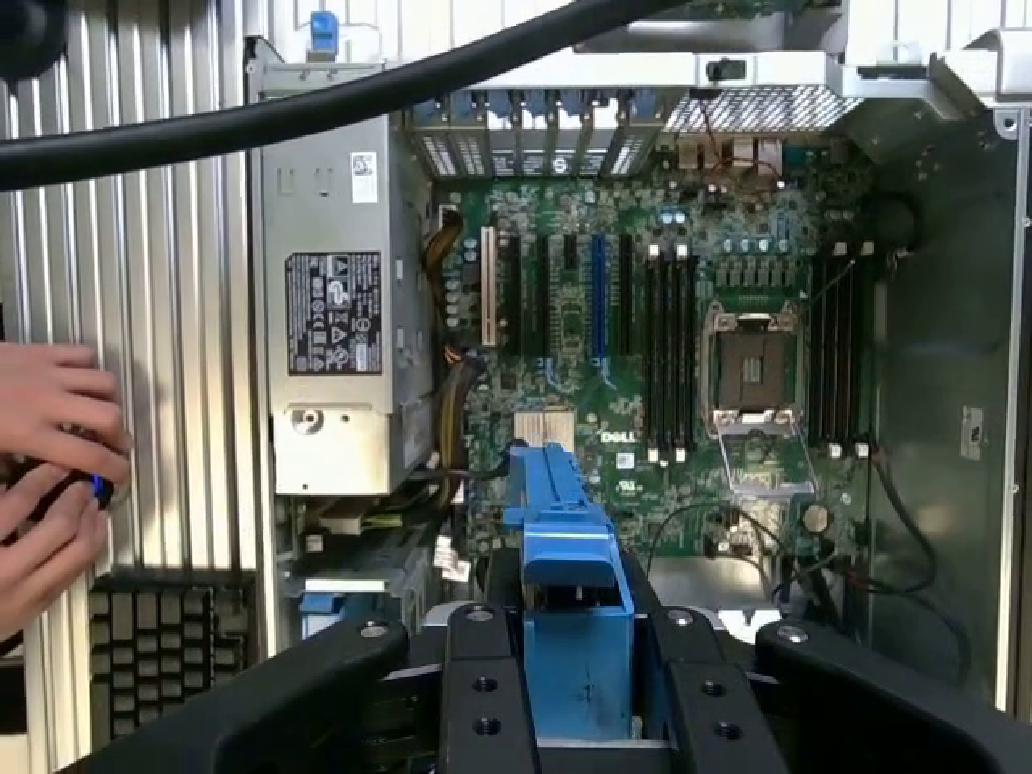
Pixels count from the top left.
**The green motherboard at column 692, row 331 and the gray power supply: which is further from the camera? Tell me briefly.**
The green motherboard is farther.

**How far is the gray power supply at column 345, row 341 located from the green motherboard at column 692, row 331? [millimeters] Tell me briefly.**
Close to 265 mm.

